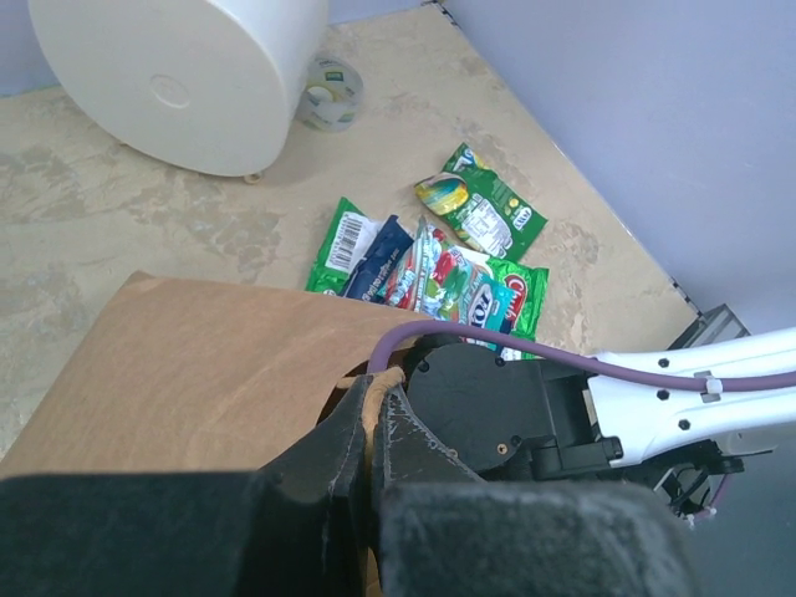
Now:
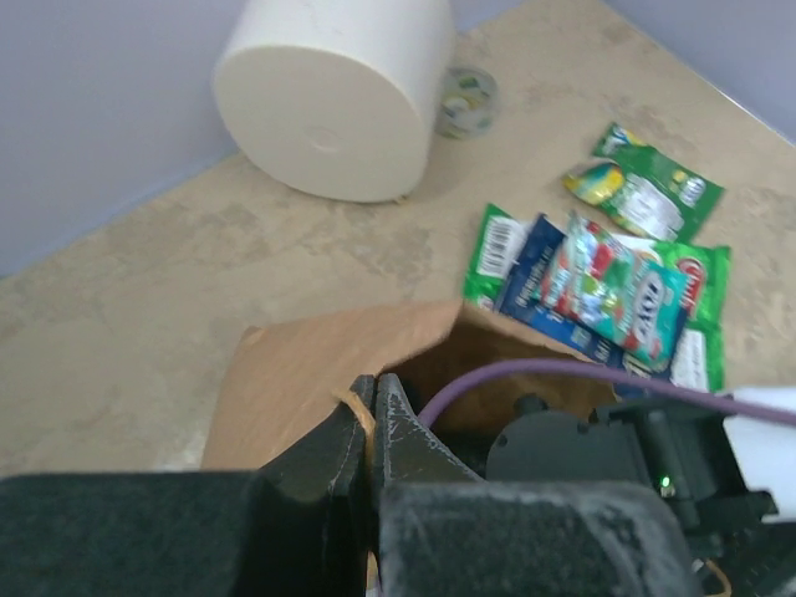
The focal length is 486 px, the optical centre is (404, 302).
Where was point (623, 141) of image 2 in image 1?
[470, 161]
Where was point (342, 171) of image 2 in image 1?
[188, 134]
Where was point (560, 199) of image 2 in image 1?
[411, 206]
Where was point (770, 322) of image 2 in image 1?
[571, 338]
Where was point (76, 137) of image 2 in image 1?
out of view
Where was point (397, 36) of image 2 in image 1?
[270, 0]
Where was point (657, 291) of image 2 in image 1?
[487, 302]
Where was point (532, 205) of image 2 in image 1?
[385, 207]
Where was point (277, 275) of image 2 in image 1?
[92, 240]
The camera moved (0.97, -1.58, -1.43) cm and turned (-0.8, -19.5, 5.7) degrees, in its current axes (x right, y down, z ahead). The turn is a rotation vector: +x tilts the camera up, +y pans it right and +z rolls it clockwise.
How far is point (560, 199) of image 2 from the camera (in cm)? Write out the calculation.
Same point in image 1: (411, 206)
Lens distortion: small
Without the rotation = (411, 206) rotated by (0.8, 19.5, -5.7) degrees = (573, 184)
Shift in y = 184 − 199 = -15 px
Pixels from centre = 184 − 302 = -118 px
Depth = (focal length × move down − pixels from centre × move ahead) / shift = (486 × (-1.58) − (-118) × (-1.43)) / (-15) = (-767.88 − 168.74) / (-15) = -936.62 / (-15) = 62.4 cm
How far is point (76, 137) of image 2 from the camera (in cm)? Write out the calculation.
Same point in image 1: out of view, so can't triangulate
Estimated depth ≈ 54.9 cm
